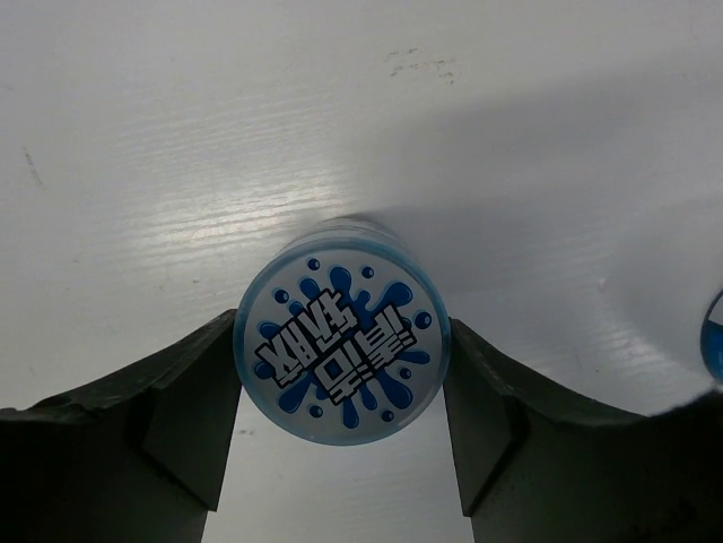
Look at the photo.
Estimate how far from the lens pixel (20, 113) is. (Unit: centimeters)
Maybe 18.8 centimeters.
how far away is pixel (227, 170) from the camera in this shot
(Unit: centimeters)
Close to 19.0 centimeters.
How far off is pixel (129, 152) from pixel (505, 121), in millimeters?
Around 160 millimeters, point to point.
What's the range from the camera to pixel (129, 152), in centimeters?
I'd say 19.0 centimeters.
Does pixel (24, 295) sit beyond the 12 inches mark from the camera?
nope
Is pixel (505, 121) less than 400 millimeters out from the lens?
yep
